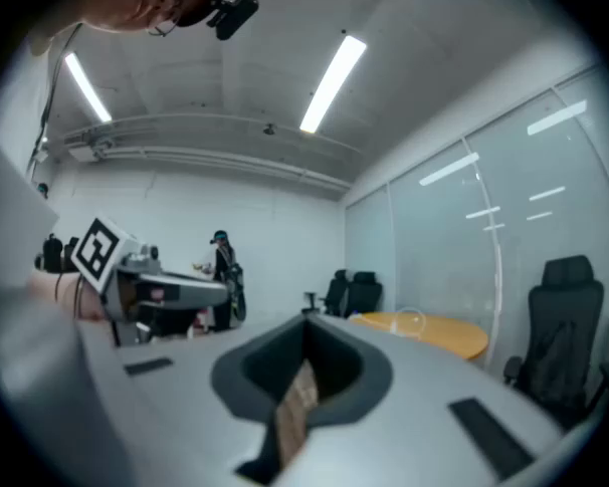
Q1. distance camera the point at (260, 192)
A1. 2644mm

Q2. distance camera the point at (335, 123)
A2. 2114mm

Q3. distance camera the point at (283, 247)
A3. 2613mm

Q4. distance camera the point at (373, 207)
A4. 2110mm

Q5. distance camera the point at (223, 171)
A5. 2487mm

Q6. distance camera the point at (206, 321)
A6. 1893mm

